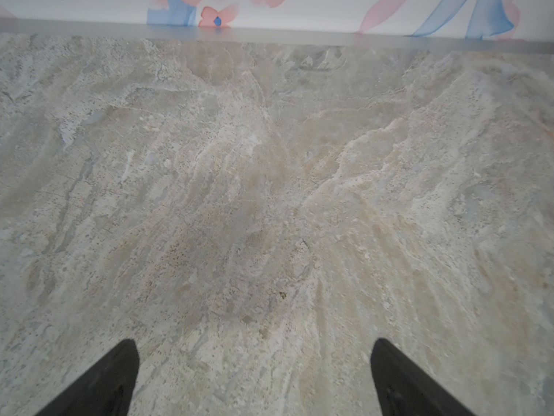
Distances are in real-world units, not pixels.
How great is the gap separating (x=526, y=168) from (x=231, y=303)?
0.289 m

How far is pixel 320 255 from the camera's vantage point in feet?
0.612

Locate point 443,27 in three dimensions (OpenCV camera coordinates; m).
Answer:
(0.193, -0.197, 0.306)

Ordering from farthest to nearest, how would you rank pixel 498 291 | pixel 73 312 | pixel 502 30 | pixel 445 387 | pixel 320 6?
pixel 502 30
pixel 320 6
pixel 498 291
pixel 445 387
pixel 73 312

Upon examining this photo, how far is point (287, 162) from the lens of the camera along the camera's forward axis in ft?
0.679

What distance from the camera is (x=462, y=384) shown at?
0.175 metres

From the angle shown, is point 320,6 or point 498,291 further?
point 320,6

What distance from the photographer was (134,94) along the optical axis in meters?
0.203

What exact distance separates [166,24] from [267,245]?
24.8 centimetres

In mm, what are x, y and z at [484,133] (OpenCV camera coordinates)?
(197, -67, 254)

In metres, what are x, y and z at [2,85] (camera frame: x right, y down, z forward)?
(-0.229, -0.095, 0.185)

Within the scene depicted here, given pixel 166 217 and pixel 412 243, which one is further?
pixel 412 243

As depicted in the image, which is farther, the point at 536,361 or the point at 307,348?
the point at 536,361

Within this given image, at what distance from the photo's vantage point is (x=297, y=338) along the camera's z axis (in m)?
0.165

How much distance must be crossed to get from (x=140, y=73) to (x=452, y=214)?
293 mm

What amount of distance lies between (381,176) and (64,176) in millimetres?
253

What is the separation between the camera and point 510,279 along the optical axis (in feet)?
0.679

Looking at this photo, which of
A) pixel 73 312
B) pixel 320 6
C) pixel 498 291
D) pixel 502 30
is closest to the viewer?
pixel 73 312

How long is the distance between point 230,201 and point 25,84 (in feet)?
0.649

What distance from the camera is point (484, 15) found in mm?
301

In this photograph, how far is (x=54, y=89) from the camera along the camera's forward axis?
7.55 inches

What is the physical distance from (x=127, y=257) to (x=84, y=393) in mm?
112

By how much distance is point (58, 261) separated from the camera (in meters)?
0.152
